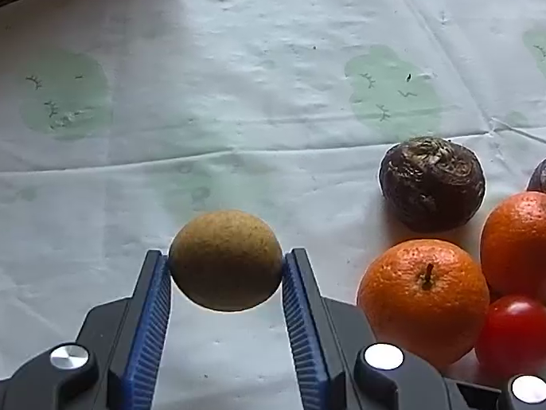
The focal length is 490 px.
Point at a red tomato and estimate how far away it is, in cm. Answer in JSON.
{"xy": [520, 330], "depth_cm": 11.6}
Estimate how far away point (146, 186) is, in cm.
18.3
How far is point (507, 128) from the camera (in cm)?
20.1
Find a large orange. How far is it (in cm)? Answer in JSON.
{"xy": [423, 298], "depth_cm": 11.7}
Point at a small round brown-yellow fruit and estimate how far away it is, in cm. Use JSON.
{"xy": [224, 259], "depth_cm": 11.3}
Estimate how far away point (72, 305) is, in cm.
14.9
